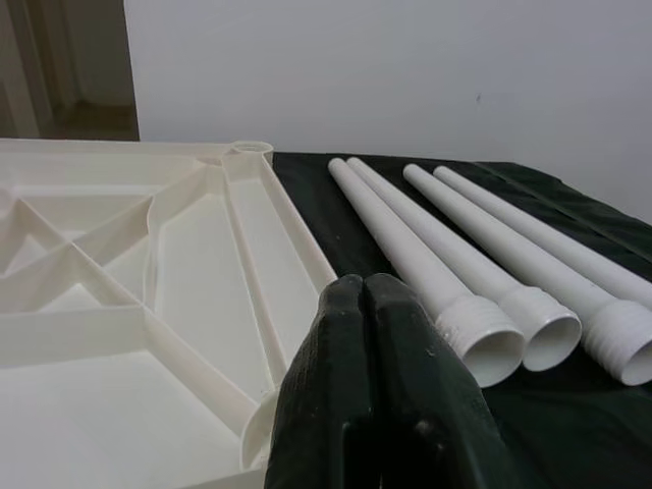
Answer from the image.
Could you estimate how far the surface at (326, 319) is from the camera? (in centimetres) About 7.1 centimetres.
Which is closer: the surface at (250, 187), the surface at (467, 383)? The surface at (467, 383).
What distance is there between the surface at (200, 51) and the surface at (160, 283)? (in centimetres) About 37.4 centimetres.
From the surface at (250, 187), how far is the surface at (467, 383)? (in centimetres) About 41.2 centimetres.
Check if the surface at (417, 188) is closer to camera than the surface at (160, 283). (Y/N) N.
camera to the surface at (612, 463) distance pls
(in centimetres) About 22.1 centimetres.
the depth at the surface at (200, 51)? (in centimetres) About 52.2 centimetres.
